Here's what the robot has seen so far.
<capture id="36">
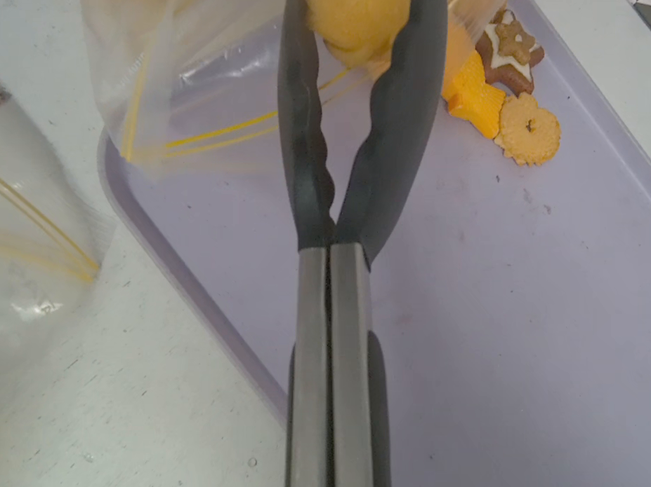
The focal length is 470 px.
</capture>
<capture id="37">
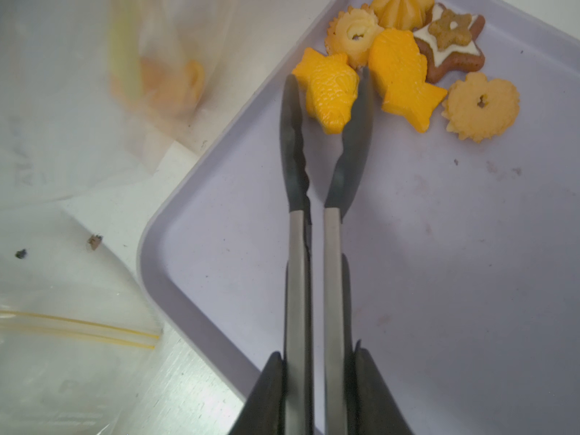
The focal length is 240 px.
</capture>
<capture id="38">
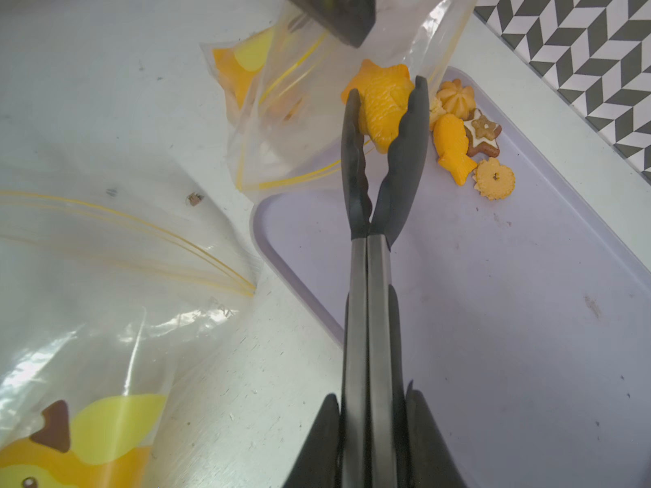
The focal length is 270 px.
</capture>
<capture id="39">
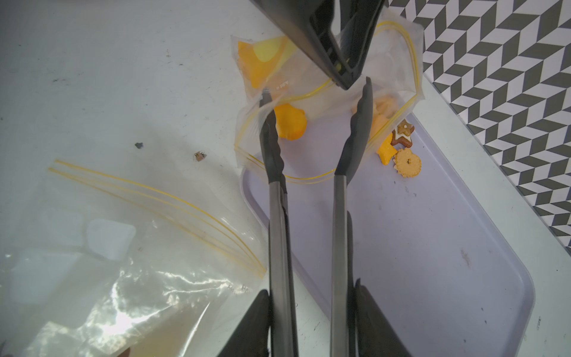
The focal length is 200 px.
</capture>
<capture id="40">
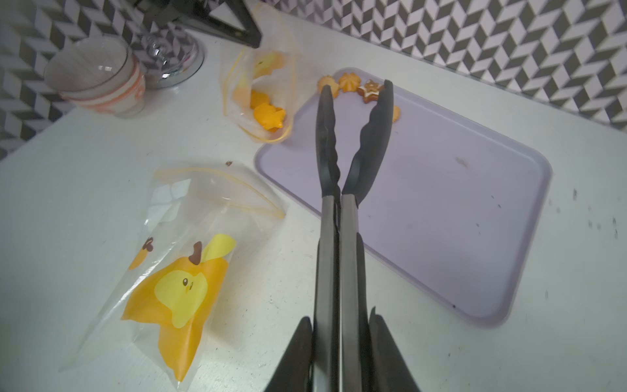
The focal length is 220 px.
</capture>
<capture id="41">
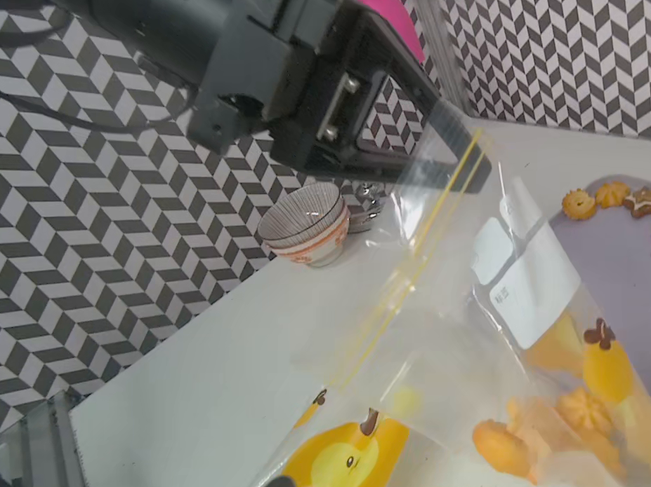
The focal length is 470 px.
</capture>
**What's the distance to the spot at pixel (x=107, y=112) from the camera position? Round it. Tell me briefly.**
Around 65cm.

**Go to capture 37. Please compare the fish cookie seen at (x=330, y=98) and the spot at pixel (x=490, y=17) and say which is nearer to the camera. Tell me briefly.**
The closer one is the fish cookie seen at (x=330, y=98).

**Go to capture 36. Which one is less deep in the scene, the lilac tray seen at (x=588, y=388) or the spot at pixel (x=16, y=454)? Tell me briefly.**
The nearer one is the spot at pixel (x=16, y=454).

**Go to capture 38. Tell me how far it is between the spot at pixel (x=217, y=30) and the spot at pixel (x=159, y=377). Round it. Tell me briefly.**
That's roughly 28cm.

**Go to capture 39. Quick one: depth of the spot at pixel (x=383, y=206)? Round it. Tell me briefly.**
27cm or so.

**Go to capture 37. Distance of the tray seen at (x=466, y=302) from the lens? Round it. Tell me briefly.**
Maybe 13cm.

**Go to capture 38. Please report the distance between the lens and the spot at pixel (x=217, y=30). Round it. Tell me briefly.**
Estimated at 27cm.

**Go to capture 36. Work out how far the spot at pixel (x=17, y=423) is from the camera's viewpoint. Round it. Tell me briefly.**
The camera is 16cm from the spot at pixel (x=17, y=423).

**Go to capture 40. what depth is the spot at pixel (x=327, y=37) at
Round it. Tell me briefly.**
I'd say 50cm.

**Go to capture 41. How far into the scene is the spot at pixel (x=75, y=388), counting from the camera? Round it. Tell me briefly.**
It's about 73cm away.

